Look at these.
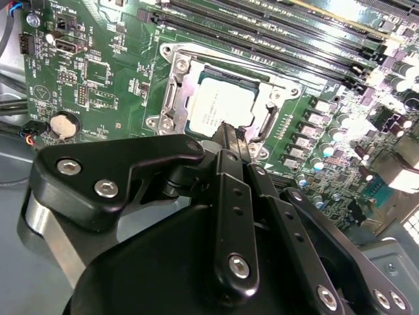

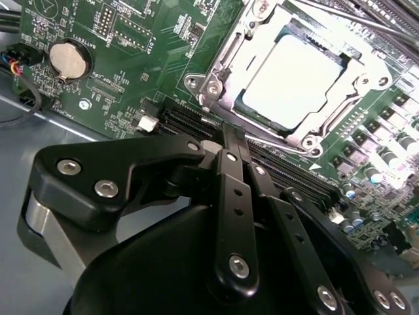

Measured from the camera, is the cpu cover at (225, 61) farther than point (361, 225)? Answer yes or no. no
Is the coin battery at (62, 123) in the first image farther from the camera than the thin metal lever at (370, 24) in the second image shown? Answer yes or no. yes
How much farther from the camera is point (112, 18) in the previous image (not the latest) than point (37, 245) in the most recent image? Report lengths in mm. 88 millimetres
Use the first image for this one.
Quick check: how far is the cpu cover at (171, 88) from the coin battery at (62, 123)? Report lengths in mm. 93 millimetres
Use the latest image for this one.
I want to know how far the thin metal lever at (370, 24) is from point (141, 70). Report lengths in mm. 124 millimetres
